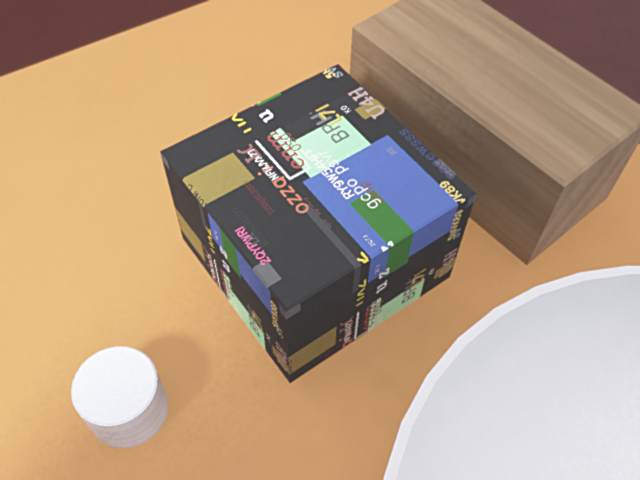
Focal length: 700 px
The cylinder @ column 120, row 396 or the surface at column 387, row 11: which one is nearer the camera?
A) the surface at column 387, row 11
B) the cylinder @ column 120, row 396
B
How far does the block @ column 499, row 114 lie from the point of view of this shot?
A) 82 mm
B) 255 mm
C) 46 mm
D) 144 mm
B
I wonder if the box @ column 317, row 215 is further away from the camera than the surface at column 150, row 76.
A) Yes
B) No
B
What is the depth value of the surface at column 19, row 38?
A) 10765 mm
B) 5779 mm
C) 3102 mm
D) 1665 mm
D
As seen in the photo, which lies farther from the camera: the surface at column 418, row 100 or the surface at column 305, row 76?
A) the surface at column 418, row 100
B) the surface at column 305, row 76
B
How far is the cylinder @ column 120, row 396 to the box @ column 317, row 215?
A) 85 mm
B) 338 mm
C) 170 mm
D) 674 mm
A
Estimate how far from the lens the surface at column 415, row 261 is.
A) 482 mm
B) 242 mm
B
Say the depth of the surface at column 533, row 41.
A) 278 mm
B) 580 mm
A
